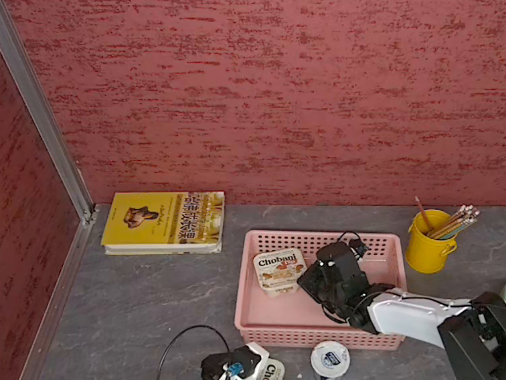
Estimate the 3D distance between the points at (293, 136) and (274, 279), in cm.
33.1
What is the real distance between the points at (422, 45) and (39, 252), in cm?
91.0
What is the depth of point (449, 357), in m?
0.594
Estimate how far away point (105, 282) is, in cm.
108.8
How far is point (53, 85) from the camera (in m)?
1.001
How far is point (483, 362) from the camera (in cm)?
56.9
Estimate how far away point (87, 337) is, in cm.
99.9
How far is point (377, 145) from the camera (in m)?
1.121
